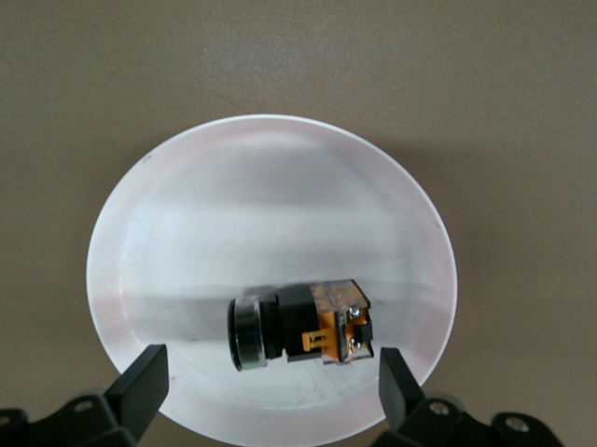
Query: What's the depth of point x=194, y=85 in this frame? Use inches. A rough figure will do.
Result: approx. 7 in
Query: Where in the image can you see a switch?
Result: x=298, y=333
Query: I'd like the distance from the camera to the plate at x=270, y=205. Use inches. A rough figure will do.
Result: approx. 7 in
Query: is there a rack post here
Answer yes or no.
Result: no
